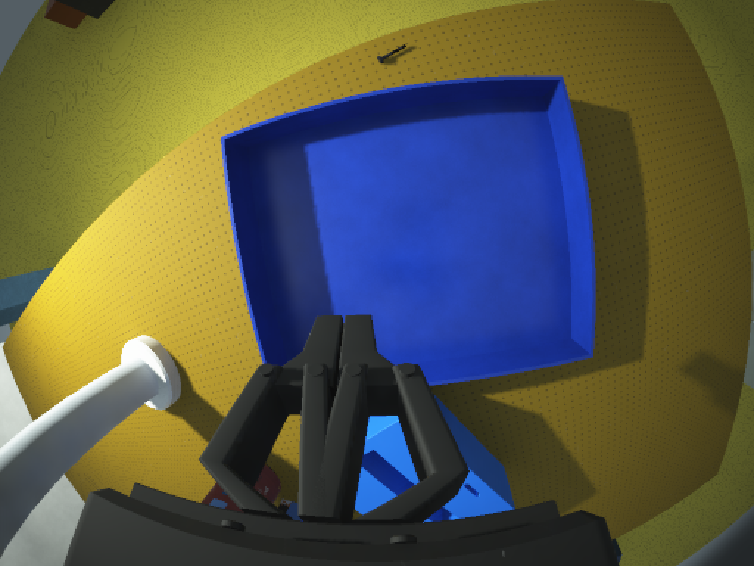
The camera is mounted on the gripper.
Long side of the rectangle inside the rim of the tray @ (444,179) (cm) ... 24.7
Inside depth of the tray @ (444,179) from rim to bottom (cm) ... 3.5
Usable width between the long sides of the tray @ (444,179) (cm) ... 20.0
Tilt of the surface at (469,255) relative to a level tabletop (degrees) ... 0
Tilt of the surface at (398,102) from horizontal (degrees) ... 89
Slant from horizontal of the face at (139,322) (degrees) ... 0
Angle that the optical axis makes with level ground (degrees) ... 77
